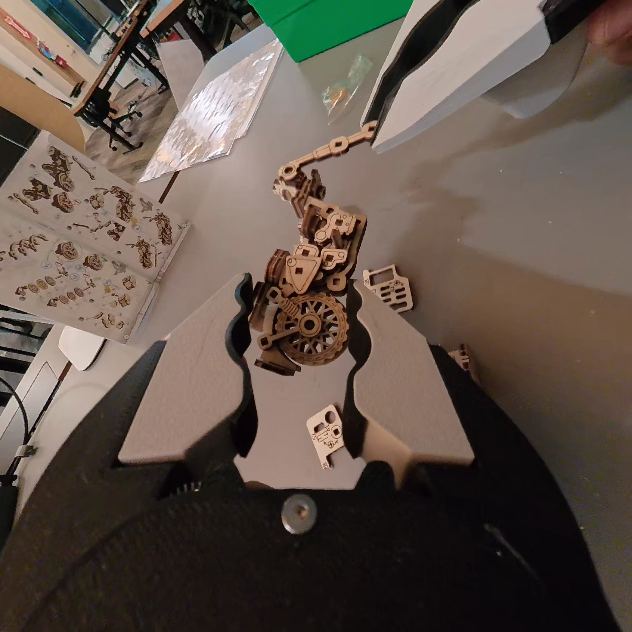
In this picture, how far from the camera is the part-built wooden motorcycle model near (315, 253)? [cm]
~13.7 centimetres.
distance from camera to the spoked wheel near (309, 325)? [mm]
~136 millimetres.
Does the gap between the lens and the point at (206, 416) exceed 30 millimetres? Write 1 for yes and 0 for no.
1
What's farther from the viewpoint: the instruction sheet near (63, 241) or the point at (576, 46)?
The instruction sheet near (63, 241).
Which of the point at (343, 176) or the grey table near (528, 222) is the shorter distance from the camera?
The grey table near (528, 222).
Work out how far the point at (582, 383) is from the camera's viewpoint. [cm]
~13.0 centimetres.
